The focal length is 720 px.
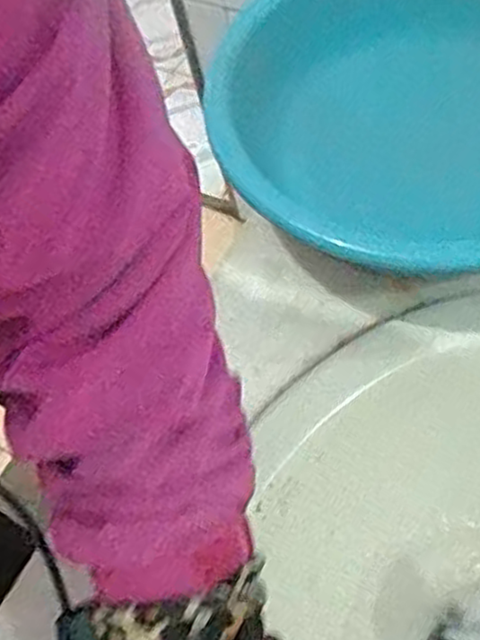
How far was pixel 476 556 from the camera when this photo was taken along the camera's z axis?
54.7 centimetres

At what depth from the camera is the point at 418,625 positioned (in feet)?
1.75

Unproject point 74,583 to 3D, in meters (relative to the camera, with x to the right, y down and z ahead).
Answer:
(-0.078, 0.129, 0.374)

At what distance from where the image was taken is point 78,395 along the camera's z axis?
315 mm

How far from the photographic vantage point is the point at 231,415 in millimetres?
345

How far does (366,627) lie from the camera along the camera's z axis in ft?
1.74

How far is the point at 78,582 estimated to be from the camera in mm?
373

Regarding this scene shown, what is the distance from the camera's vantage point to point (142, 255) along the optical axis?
0.30 m

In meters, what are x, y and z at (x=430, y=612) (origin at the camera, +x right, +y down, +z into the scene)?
(0.146, 0.225, 0.538)

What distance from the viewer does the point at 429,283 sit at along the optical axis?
548 mm

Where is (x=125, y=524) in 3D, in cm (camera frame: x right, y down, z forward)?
(-4.6, 8.6, 31.7)

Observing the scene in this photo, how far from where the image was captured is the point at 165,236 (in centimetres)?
30.4
